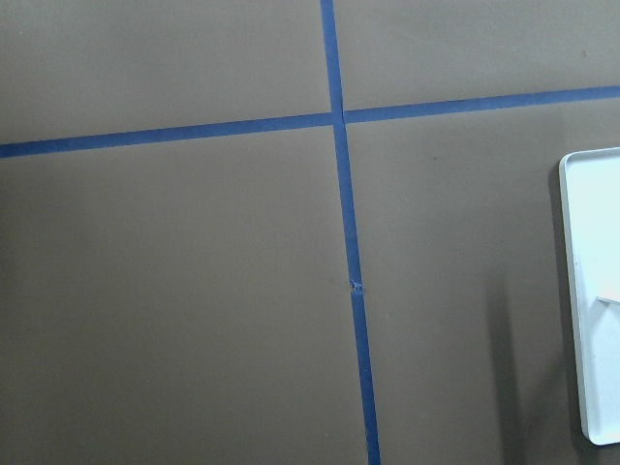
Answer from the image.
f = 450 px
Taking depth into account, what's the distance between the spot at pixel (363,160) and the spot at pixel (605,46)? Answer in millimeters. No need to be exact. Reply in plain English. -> Best guess: 220 millimeters.
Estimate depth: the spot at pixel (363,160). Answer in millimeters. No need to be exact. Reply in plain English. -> Approximately 356 millimeters.
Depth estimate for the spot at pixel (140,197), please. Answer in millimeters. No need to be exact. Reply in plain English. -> Close to 347 millimeters.
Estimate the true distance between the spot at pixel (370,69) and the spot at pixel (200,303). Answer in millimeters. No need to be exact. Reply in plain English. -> ~227 millimeters
